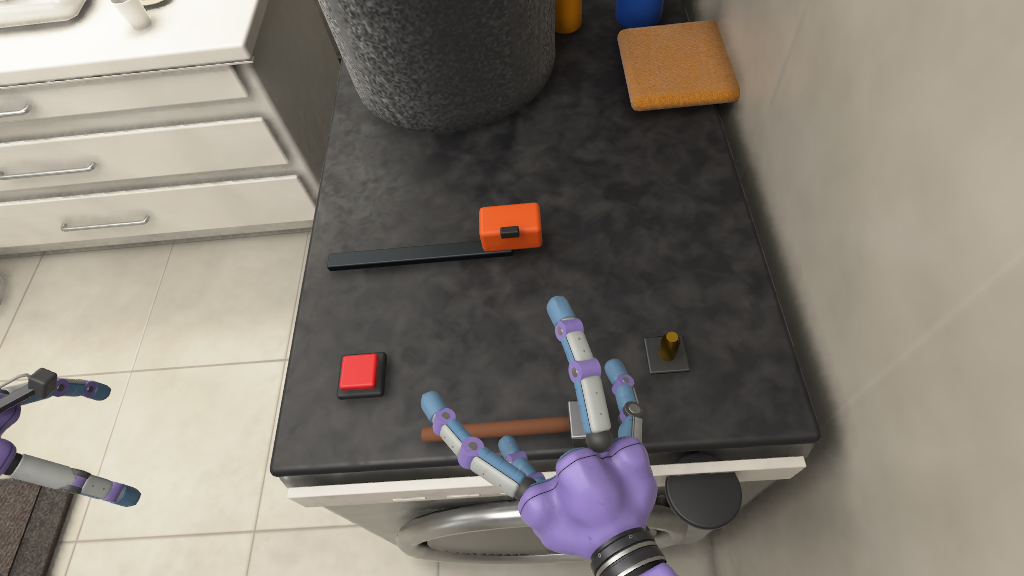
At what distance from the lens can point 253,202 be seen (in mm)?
2097

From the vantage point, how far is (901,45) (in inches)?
23.91

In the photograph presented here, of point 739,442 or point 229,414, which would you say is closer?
point 739,442

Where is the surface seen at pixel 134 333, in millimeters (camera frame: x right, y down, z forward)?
(-1370, 165, 2107)

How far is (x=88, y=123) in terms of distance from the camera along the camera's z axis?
1.793 metres

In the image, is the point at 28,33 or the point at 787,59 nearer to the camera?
the point at 787,59

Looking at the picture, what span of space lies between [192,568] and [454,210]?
1.397 m

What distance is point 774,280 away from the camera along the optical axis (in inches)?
39.15

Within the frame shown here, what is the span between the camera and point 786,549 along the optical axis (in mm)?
1038

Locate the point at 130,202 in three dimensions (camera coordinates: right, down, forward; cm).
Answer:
(-136.1, -30.5, 207.2)

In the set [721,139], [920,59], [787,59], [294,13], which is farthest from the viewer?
[294,13]

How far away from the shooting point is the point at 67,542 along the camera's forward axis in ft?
5.714

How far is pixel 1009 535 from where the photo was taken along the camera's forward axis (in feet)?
1.685

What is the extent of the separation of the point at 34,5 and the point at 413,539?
176.2 centimetres

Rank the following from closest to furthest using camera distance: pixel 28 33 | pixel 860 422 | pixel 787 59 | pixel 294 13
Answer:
1. pixel 860 422
2. pixel 787 59
3. pixel 28 33
4. pixel 294 13

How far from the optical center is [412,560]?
5.342 feet

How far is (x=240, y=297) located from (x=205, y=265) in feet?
0.771

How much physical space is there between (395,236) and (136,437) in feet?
4.787

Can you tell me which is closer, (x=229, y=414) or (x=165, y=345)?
(x=229, y=414)

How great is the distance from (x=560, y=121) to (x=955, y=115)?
0.698 m

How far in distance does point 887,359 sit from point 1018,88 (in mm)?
325

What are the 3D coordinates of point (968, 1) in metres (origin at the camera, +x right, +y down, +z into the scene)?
(0.402, -0.252, 0.511)

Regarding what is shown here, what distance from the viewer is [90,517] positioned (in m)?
1.774
